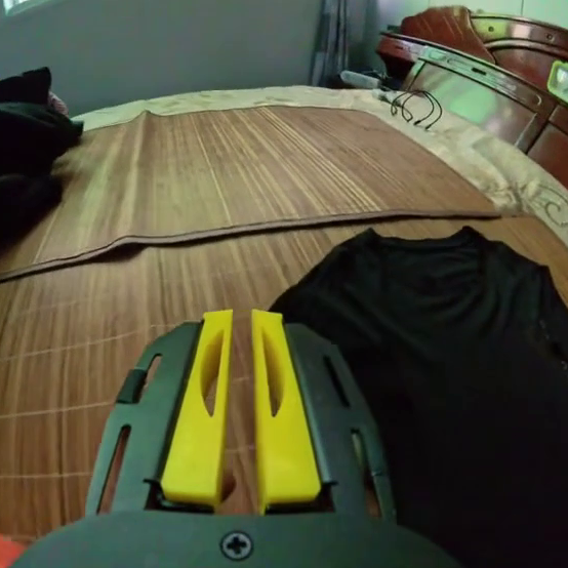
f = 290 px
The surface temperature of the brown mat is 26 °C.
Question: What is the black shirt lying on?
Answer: A brown striped mat

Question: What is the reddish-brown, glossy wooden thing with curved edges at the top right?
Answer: A bed headboard

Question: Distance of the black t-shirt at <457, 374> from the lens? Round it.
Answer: Looks like 0.30 m.

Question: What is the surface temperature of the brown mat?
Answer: 26 °C

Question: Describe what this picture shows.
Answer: A gripper with yellow fingers is held over a bed covered with brown striped mats, with a black shirt laid out on the right, dark fabric piled on the left and a wooden headboard behind.

